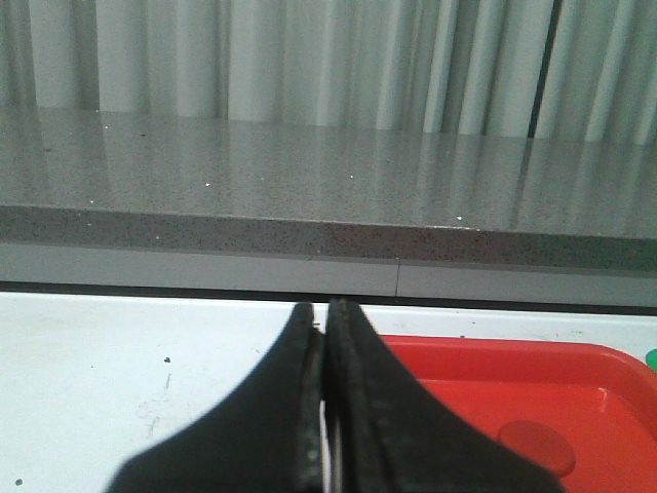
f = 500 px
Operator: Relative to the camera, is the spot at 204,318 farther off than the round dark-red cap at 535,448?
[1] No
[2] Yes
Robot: 2
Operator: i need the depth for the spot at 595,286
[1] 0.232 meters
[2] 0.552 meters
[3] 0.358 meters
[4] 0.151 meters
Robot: 2
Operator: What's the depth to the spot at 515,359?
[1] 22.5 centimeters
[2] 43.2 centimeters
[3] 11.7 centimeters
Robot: 2
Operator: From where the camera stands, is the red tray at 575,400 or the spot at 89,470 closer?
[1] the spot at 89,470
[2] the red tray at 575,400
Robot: 1
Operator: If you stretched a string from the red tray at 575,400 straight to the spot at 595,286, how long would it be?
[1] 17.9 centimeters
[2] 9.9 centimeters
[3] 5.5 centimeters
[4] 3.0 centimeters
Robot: 1
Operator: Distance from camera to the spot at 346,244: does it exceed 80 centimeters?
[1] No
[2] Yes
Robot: 1
